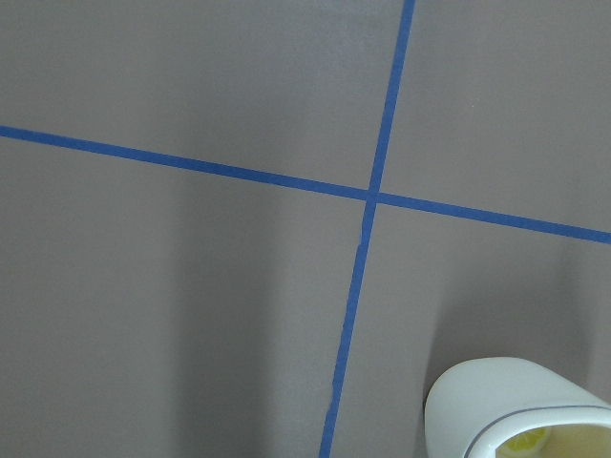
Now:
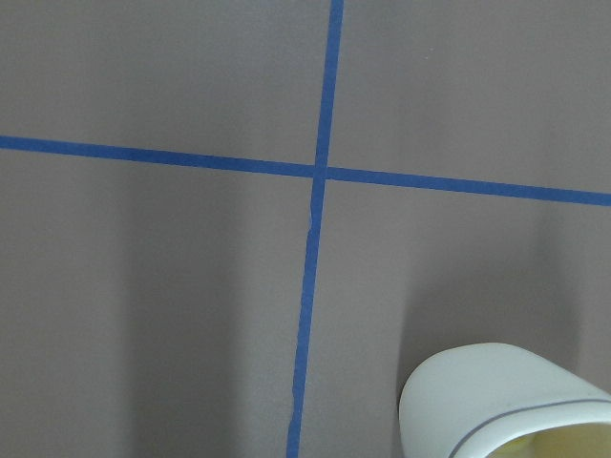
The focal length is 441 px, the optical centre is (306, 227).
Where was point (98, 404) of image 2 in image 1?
[166, 378]
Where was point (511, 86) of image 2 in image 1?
[545, 135]
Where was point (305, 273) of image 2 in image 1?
[352, 282]
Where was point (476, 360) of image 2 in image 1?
[497, 369]
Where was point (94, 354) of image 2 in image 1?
[167, 335]
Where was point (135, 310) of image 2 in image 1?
[204, 301]
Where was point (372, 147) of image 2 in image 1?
[419, 178]
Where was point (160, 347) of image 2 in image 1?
[223, 334]
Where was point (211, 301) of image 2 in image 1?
[269, 299]
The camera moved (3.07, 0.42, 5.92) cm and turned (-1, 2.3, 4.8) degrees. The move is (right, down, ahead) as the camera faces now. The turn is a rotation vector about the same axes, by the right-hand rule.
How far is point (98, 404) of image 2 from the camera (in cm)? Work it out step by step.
Same point in image 1: (166, 378)
Lens distortion: small
Corrected for the turn = (166, 378) rotated by (1, -2.3, -4.8) degrees = (160, 383)
Parallax in x = 160 - 98 = 62 px
Pixels from centre = 160 - 306 = -146 px
Depth = (focal length · move right - pixels from centre · move ahead) / parallax = (441 · 3.07 - (-146) · 5.92) / 62 = (1353.87 - (-864.32)) / 62 = 2218.19 / 62 = 35.8 cm
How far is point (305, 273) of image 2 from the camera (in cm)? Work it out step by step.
Same point in image 1: (352, 282)
Lens distortion: small
Corrected for the turn = (352, 282) rotated by (1, -2.3, -4.8) degrees = (338, 271)
Parallax in x = 338 - 305 = 33 px
Pixels from centre = 338 - 306 = 32 px
Depth = (focal length · move right - pixels from centre · move ahead) / parallax = (441 · 3.07 - 32 · 5.92) / 33 = (1353.87 - 189.44) / 33 = 1164.43 / 33 = 35.3 cm
